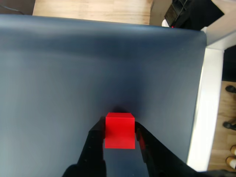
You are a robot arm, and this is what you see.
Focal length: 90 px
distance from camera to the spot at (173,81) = 157 mm
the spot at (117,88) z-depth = 156 mm
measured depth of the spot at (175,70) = 156 mm
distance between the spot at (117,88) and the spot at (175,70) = 106 mm
